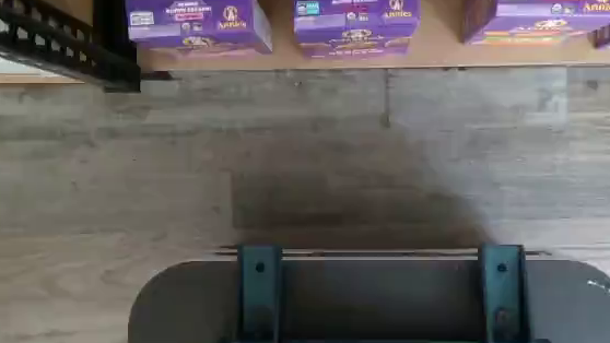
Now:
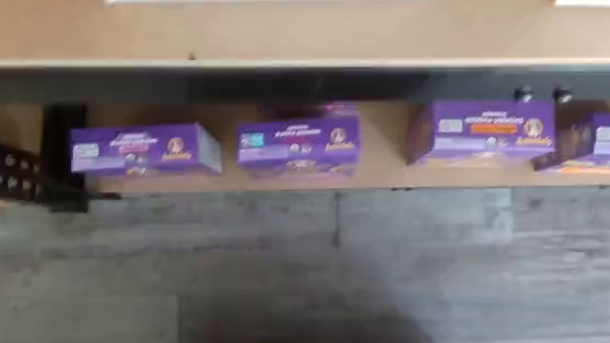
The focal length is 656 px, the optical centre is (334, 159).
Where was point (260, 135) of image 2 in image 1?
[316, 3]
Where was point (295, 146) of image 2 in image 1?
[352, 15]
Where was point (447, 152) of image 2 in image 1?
[510, 21]
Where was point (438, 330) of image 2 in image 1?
[487, 209]
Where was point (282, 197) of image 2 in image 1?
[332, 77]
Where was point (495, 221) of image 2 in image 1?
[549, 102]
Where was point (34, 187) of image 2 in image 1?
[89, 60]
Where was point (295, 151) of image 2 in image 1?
[352, 19]
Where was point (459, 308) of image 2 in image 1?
[509, 188]
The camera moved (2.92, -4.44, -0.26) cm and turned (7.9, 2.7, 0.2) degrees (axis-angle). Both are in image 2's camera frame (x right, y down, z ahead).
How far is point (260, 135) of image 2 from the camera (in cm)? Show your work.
Same point in image 1: (316, 3)
Lens distortion: small
With the camera's turn undone = (316, 3) rotated by (-7.9, -2.7, -0.2) degrees = (285, 96)
Disparity in y = 96 − 135 = -39 px
Pixels from centre = 96 − 159 = -63 px
Depth = (focal length × move down − pixels from centre × move ahead) ÷ disparity = (656 × (-4.44) − (-63) × (-0.26)) ÷ (-39) = (-2912.64 − 16.38) ÷ (-39) = -2929.02 ÷ (-39) = 75.1 cm
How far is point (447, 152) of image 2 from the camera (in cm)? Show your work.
Same point in image 1: (510, 21)
Lens distortion: small
With the camera's turn undone = (510, 21) rotated by (-7.9, -2.7, -0.2) degrees = (474, 114)
Disparity in y = 114 − 152 = -38 px
Pixels from centre = 114 − 159 = -45 px
Depth = (focal length × move down − pixels from centre × move ahead) ÷ disparity = (656 × (-4.44) − (-45) × (-0.26)) ÷ (-38) = (-2912.64 − 11.7) ÷ (-38) = -2924.34 ÷ (-38) = 77.0 cm
